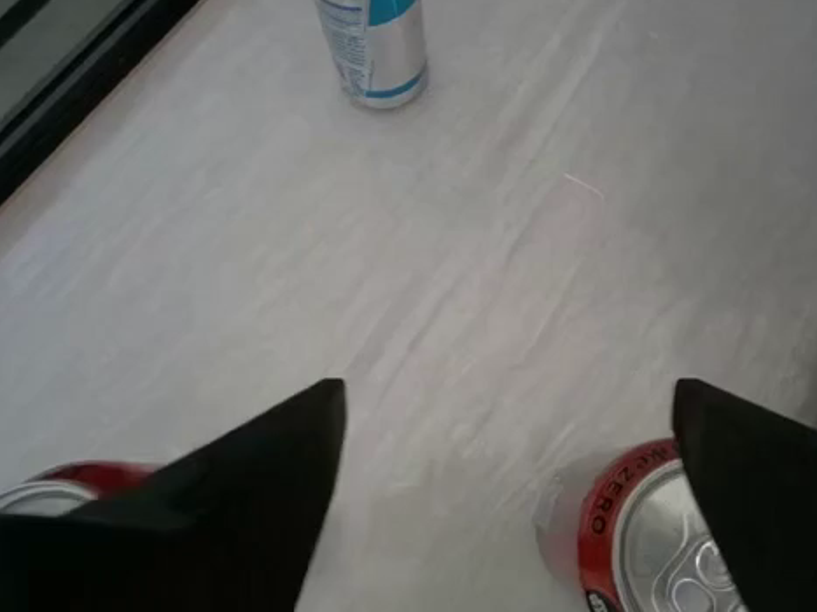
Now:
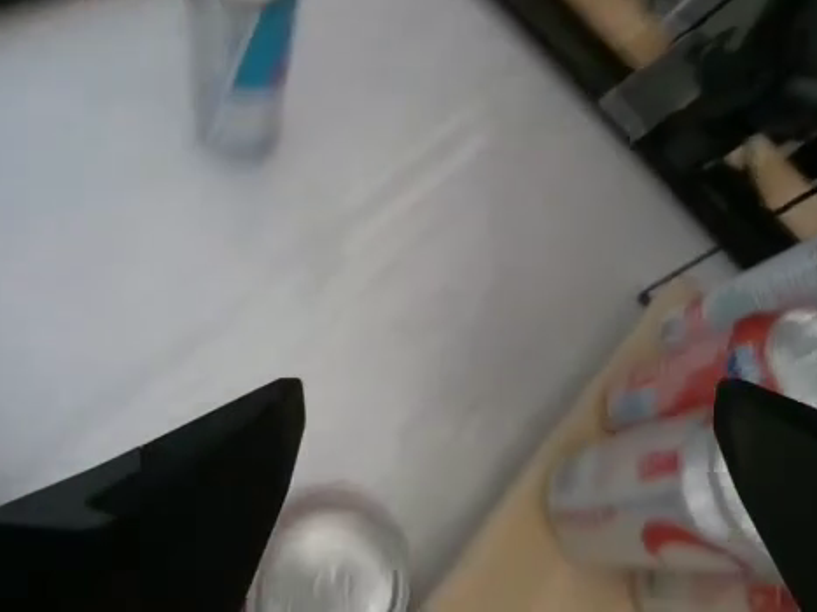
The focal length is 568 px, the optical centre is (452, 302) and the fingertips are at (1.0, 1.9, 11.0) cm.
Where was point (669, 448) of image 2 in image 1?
out of view
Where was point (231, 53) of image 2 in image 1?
out of view
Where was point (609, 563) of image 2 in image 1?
out of view
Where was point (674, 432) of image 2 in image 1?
out of view
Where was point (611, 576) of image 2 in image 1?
out of view
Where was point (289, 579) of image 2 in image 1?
[655, 542]
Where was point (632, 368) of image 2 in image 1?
out of view
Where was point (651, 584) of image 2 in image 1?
out of view
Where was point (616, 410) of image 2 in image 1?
out of view
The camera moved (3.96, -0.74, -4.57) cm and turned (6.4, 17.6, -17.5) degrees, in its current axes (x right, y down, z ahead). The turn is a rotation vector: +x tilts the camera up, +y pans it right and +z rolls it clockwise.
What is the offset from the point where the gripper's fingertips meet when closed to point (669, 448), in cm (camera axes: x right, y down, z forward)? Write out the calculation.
Same point in image 1: out of view, so can't triangulate
Depth by eye ≈ 23.8 cm
Right of the camera = (x − centre x) × depth ÷ focal length = (669 − 452) × 23.8 ÷ 568 = 9.1 cm
Down from the camera = (y − centre y) × depth ÷ focal length = (448 − 302) × 23.8 ÷ 568 = 6.1 cm
Offset = (right, down, depth) − fingertips = (9.1, 6.1, 23.8) − (1.0, 1.9, 11.0) = (8.1, 4.2, 12.8) cm
If I closed now, would that point be between the fingertips? no
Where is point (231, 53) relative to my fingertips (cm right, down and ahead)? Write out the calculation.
Same point in image 1: out of view, so can't triangulate
Depth by eye ≈ 28.3 cm
Right of the camera ≈ -11.1 cm
Down from the camera ≈ -12.6 cm
Offset = (right, down, depth) − fingertips = (-11.1, -12.6, 28.3) − (1.0, 1.9, 11.0) = (-12.1, -14.5, 17.3) cm
If I closed now, would that point be between the fingertips? no
